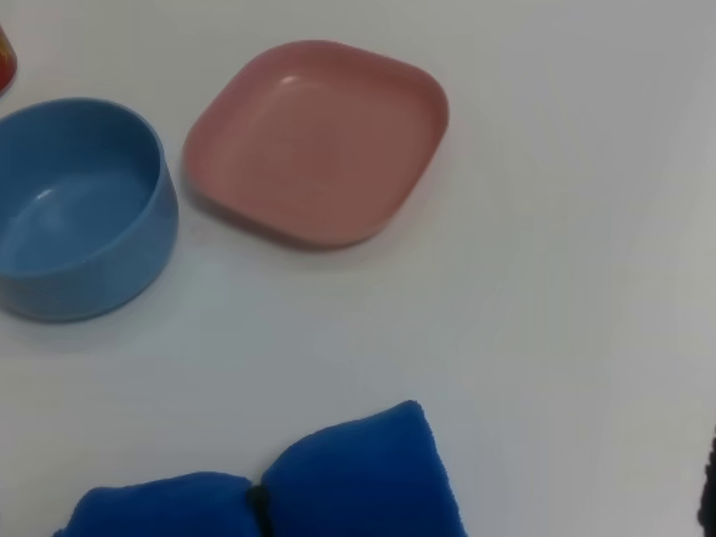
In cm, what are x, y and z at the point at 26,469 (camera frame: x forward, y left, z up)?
(40.3, 15.2, -9.2)

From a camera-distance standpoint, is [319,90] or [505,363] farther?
[319,90]

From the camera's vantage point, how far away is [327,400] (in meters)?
0.41

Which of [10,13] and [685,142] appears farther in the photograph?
[10,13]

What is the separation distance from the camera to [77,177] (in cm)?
48.9

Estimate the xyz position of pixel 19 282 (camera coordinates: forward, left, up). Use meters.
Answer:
(0.404, 0.157, -0.006)

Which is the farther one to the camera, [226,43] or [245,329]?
[226,43]

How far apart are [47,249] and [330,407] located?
0.594ft

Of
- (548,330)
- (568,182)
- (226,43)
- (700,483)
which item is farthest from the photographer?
(226,43)

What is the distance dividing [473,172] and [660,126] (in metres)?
0.11

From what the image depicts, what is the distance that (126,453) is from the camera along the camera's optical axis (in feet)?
1.33

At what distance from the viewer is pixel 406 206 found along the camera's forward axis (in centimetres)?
47.8

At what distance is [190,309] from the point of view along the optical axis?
0.45 metres

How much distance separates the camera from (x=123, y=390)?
0.42 m

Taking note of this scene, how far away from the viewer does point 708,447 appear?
1.283 ft

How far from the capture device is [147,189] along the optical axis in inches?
18.77

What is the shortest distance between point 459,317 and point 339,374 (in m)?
0.07

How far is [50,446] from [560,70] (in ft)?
1.17

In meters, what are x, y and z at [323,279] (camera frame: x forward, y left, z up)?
(0.453, 0.018, -0.006)

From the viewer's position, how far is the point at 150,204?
1.381 feet

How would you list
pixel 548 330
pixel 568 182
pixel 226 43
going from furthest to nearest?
1. pixel 226 43
2. pixel 568 182
3. pixel 548 330

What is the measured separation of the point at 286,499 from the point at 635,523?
151 mm

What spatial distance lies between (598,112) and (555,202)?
0.242ft
